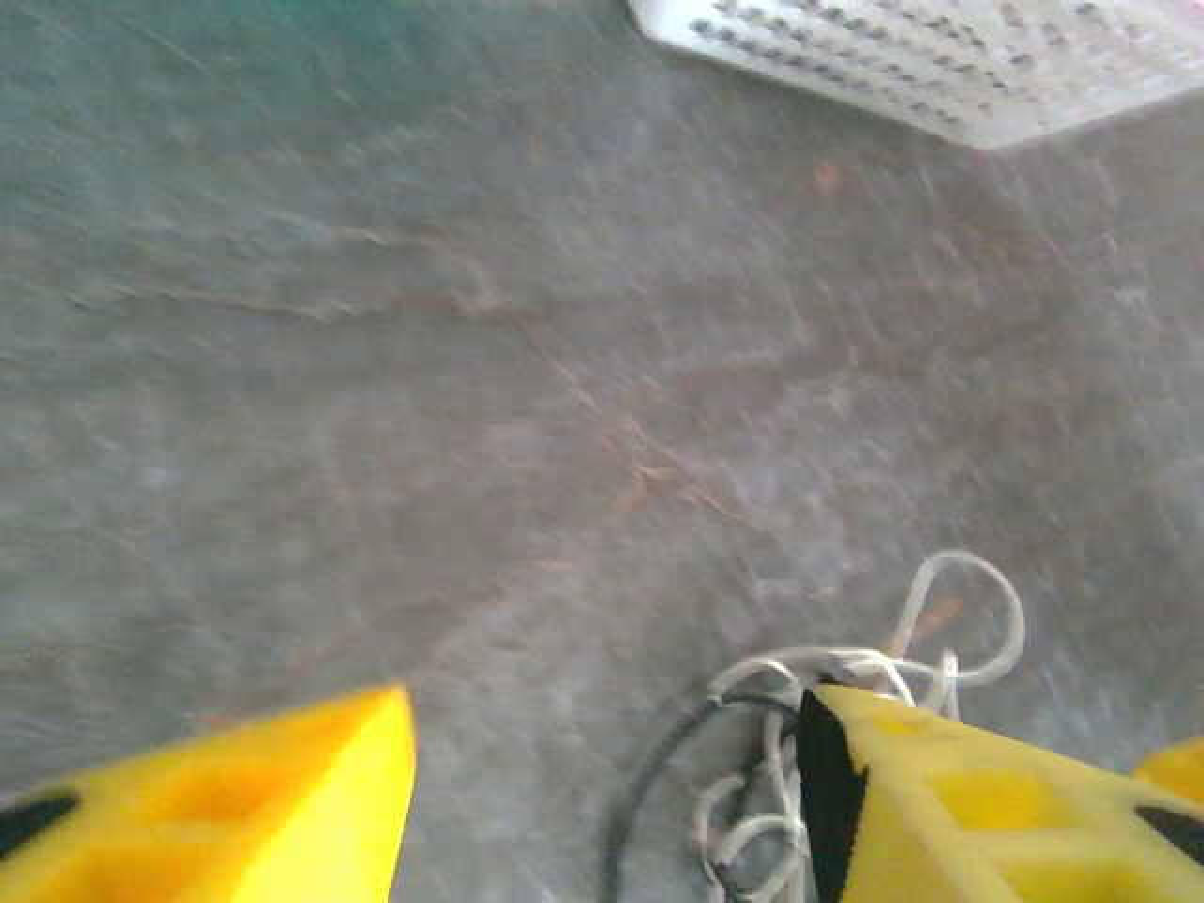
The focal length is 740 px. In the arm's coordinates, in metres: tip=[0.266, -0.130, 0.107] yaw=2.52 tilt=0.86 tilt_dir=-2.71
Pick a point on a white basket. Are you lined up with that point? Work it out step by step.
White basket: at (984, 74)
Going straight down, the gripper lands at: (406, 695)
Error right in the picture ≈ 0.178 m
Error up in the picture ≈ 0.205 m
Picture right, in the arm's axes = (cos(yaw), sin(yaw)) = (cos(2.52), sin(2.52)) = (-0.813, 0.582)
Picture up, in the arm's axes = (-sin(yaw), cos(yaw)) = (-0.582, -0.813)
Move = error right * picture right + error up * picture up = 0.178 * (-0.813, 0.582) + 0.205 * (-0.582, -0.813) = (-0.264, -0.063) m
Target = tip + move = (0.266, -0.130) + (-0.264, -0.063) = (0.002, -0.193) m
Distance to move = sqrt((-0.264)^2 + (-0.063)^2) = 0.271 m
Lined up (within 0.02 m)? 0.271 >= 0.02, so no
